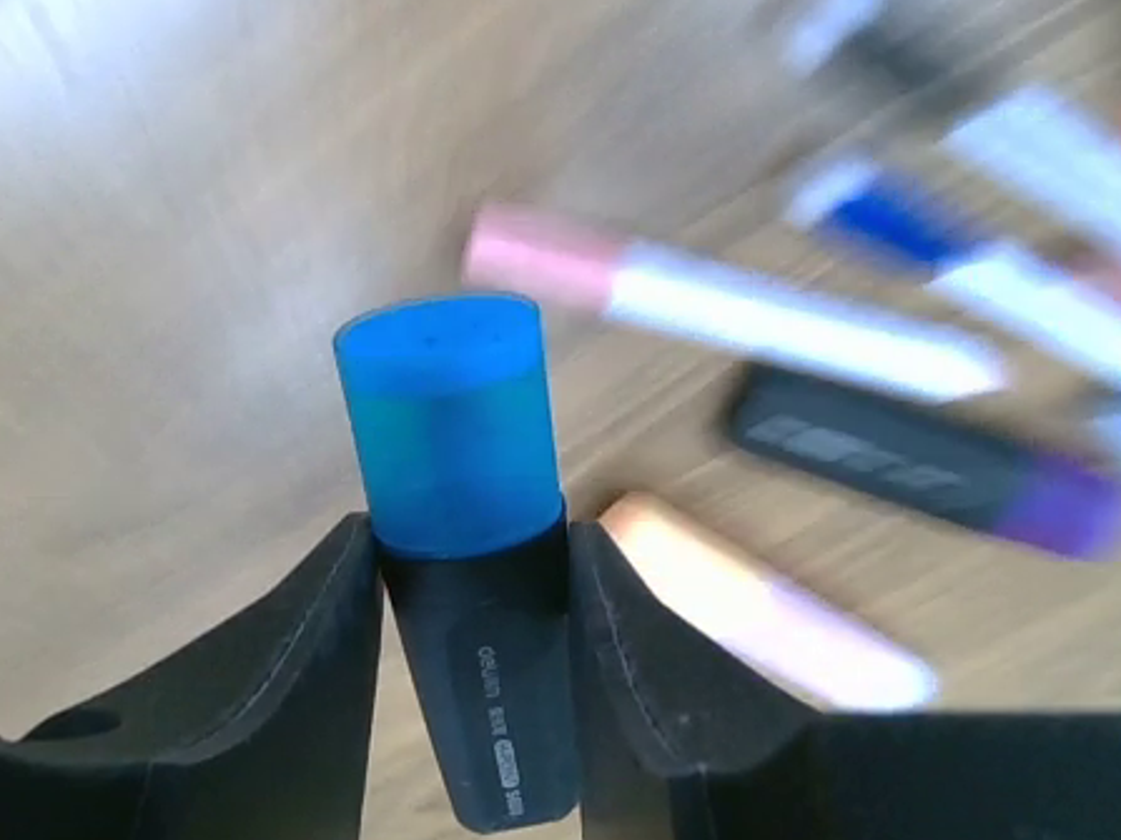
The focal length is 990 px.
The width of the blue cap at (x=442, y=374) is 25mm.
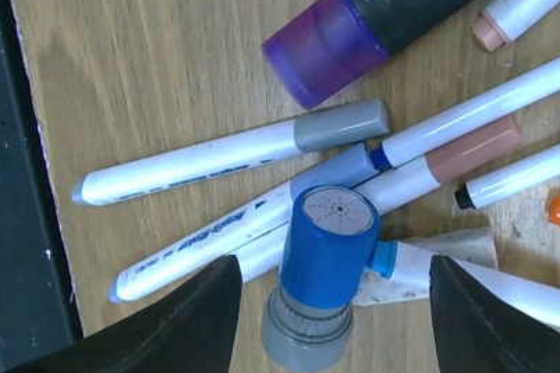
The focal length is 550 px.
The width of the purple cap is 30mm.
